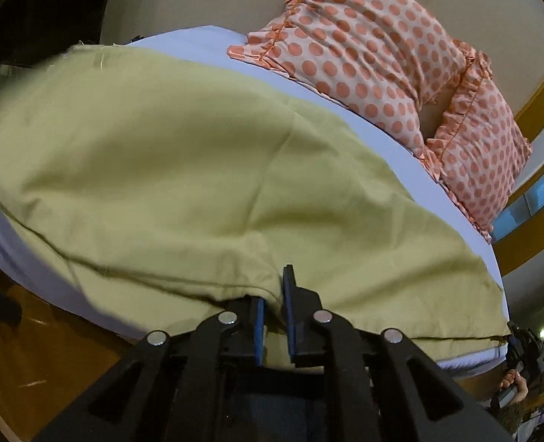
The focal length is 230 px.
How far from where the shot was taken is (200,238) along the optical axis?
0.113m

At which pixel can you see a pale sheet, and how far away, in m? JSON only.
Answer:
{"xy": [393, 154], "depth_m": 0.358}

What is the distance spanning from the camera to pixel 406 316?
0.163 metres

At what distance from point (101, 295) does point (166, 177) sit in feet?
0.236

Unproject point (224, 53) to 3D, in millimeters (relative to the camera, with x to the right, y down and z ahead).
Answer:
(-78, -271, 293)

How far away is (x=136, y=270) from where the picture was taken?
0.090 metres

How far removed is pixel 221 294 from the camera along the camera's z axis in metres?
0.098

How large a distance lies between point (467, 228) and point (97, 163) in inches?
26.98

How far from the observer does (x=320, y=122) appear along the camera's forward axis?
0.196 m

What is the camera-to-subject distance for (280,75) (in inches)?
12.92

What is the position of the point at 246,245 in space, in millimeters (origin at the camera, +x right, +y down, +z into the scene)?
(-14, 13, 122)

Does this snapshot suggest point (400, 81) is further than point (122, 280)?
Yes

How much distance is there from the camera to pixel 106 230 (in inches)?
3.62

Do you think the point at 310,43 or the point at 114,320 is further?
the point at 310,43

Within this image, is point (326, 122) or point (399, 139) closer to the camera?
point (326, 122)

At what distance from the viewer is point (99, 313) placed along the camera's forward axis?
0.077m

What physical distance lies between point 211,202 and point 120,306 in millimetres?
73

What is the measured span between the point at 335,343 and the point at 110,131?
14.8cm
